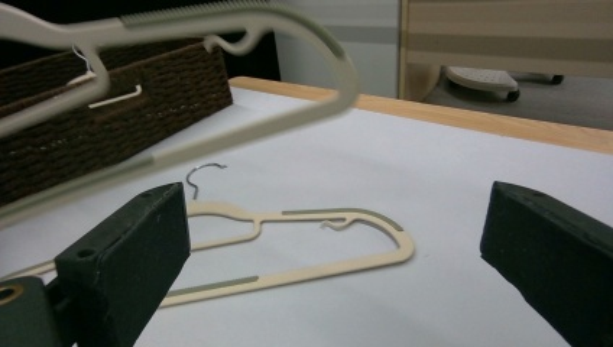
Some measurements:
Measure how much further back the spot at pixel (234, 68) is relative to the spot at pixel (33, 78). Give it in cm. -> Relative to the spot at pixel (33, 78), the spot at pixel (234, 68) is further back by 92.9 centimetres.
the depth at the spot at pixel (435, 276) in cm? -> In this image, the depth of the spot at pixel (435, 276) is roughly 24.2 centimetres.
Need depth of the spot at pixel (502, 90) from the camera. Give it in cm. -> From the viewpoint of this photo, the spot at pixel (502, 90) is 164.6 centimetres away.
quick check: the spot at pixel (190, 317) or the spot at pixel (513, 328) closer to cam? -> Between the spot at pixel (513, 328) and the spot at pixel (190, 317), the nearer to the camera turns out to be the spot at pixel (513, 328).
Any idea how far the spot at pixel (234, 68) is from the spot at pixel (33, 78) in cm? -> The 3D distance between the spot at pixel (234, 68) and the spot at pixel (33, 78) comes to 99.5 centimetres.
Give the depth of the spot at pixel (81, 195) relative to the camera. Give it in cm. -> The camera is separated from the spot at pixel (81, 195) by 39.7 centimetres.
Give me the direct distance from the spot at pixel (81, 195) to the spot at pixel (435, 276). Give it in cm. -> The segment joining the spot at pixel (81, 195) and the spot at pixel (435, 276) has a length of 41.9 centimetres.
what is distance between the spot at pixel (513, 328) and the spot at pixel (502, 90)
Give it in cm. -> Measured in 3D, the distance from the spot at pixel (513, 328) to the spot at pixel (502, 90) is 178.4 centimetres.
